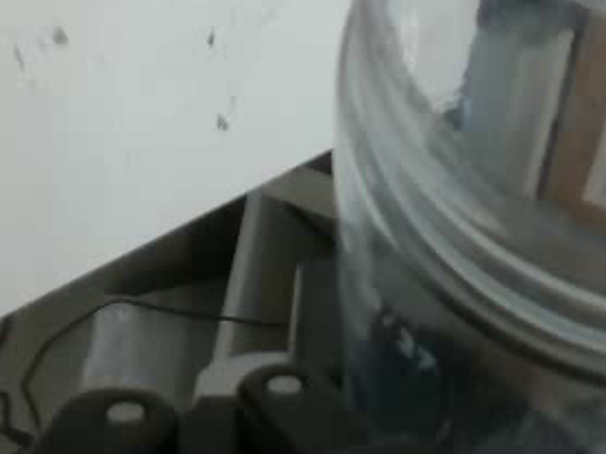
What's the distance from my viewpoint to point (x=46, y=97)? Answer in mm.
462

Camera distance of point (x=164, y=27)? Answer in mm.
508

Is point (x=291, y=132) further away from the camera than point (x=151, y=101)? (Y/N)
Y.

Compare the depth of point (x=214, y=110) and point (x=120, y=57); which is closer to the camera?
point (x=120, y=57)

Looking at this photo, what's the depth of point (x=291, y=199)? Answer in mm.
1252

